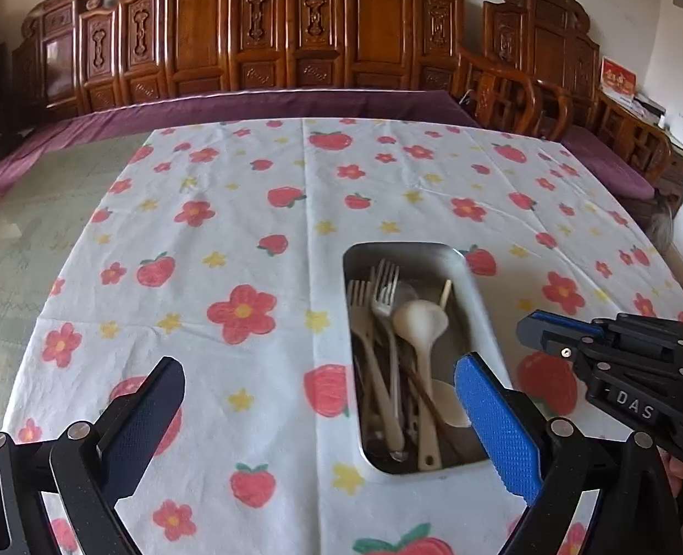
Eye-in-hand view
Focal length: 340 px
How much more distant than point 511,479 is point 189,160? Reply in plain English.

Around 44.9 cm, I think.

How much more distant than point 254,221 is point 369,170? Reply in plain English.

Around 10.0 cm, I think.

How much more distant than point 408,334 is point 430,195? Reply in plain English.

Around 19.6 cm, I think.

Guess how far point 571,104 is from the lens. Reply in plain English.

71.7 cm.

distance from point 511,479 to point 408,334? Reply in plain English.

It comes to 21.4 cm.

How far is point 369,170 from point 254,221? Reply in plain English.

It comes to 20.9 cm.

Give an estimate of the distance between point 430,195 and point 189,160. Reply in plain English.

Somewhere around 40.7 cm.

